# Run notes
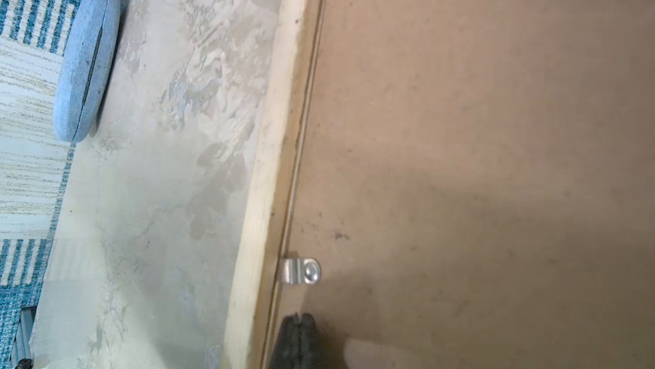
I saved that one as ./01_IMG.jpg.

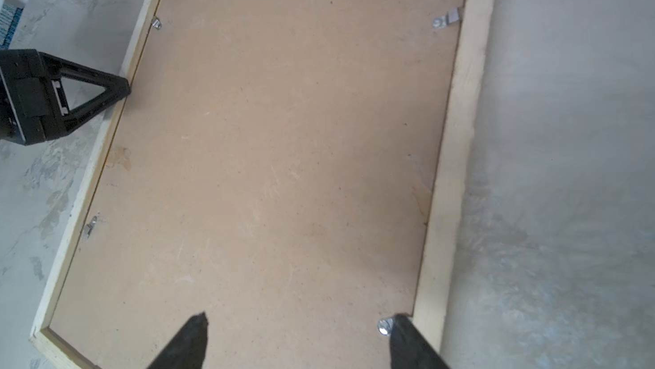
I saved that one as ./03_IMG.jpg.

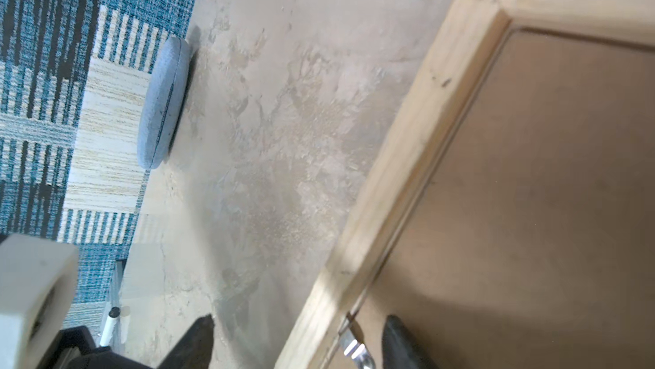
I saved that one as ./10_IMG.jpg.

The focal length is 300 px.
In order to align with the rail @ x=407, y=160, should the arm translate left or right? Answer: right
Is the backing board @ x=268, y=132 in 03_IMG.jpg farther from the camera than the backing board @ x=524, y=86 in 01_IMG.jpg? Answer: Yes
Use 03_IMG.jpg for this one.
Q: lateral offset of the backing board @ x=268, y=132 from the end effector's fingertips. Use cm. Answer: left: 2.0
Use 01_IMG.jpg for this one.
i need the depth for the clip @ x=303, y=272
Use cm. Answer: 10.7
